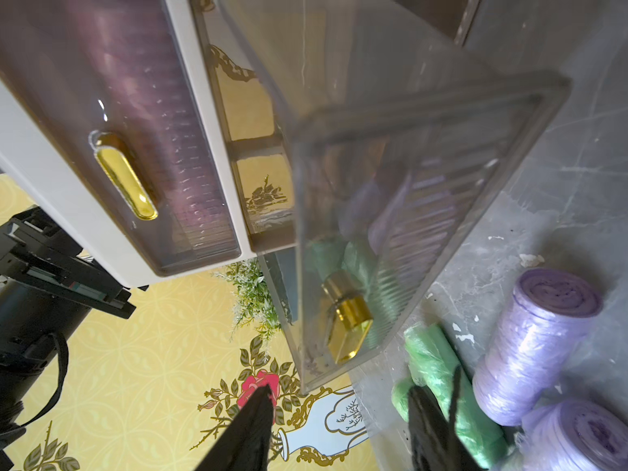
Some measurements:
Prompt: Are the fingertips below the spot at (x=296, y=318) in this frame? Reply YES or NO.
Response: YES

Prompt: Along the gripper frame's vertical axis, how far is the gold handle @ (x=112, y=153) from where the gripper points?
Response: up by 6.5 cm

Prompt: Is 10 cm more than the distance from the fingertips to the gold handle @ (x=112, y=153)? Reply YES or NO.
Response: NO

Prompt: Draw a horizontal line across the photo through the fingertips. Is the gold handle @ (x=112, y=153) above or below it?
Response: above

